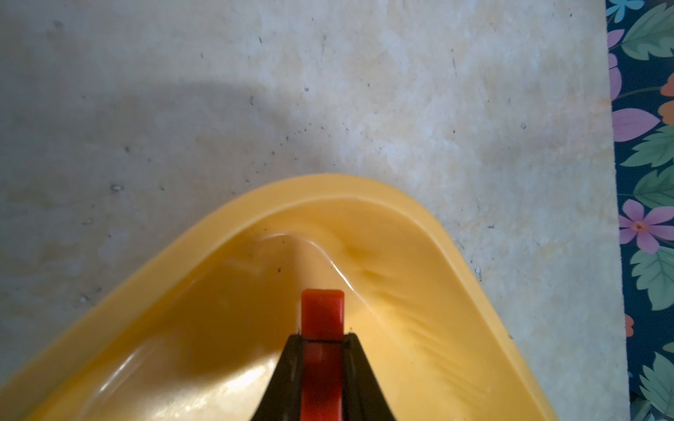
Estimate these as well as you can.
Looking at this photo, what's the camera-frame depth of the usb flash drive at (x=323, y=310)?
7.9 cm

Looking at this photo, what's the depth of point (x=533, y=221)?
20.4 cm

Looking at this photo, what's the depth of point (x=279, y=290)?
11.3 cm

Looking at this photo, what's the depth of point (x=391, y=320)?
14.2 cm

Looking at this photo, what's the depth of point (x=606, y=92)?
26.0 cm

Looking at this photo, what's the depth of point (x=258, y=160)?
11.1 cm

